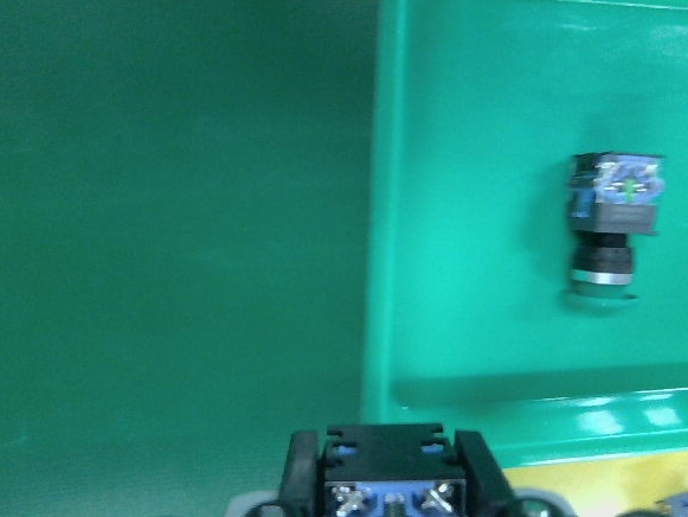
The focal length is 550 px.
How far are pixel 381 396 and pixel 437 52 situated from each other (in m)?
0.17

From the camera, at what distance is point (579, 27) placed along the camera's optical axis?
10.79 inches

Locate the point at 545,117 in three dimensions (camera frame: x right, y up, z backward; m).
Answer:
(0.104, 0.073, -0.282)

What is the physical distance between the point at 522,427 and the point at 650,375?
0.299 feet

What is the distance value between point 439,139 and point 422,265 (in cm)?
6.5

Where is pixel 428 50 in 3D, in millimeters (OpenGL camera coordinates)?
(41, 101, -267)

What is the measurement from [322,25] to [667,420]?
28.7 cm

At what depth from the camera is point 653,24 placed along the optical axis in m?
0.28

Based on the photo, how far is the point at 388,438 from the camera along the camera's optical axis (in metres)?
0.15

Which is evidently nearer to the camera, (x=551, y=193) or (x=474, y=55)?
(x=474, y=55)

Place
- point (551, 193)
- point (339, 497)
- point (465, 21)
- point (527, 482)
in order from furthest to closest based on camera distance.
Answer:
point (527, 482)
point (551, 193)
point (465, 21)
point (339, 497)

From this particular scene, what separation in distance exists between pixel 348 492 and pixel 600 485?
0.27 meters

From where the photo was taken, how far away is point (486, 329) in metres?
0.30

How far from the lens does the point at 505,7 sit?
267 mm

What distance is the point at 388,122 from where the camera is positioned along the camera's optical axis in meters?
0.25

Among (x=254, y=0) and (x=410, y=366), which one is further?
(x=410, y=366)

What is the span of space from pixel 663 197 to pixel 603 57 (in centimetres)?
8.5

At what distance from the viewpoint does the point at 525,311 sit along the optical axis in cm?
30.2

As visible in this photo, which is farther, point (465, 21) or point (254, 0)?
point (465, 21)

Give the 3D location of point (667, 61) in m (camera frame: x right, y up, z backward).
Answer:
(0.170, 0.104, -0.285)

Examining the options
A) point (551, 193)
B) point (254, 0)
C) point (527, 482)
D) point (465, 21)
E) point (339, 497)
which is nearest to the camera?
point (339, 497)

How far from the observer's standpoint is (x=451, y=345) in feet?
0.98

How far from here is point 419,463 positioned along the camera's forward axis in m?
0.14
